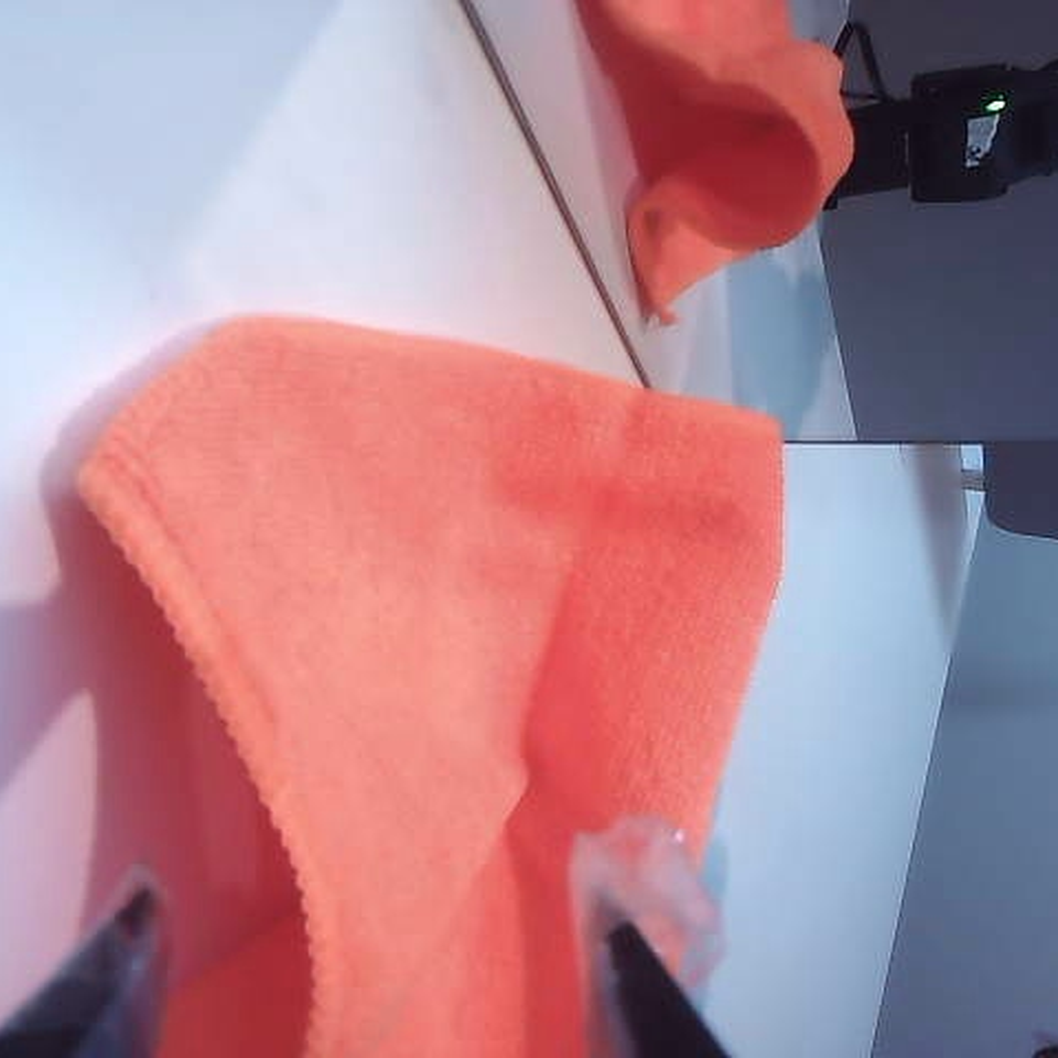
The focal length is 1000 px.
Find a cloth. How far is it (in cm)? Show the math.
Location: (730, 100)
Opposite edges: (635, 158), (844, 114)
Size in pixels = √((844 − 635)² + (158 − 114)²) = 214 px
Real size ≈ 6.1 cm
Depth = focal length × real size ÷ size in pixels = 1000 × 6.1 ÷ 214 = 28.5 cm
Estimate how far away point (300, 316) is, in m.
0.185
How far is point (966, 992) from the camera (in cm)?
117.1
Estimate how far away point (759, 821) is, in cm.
51.3
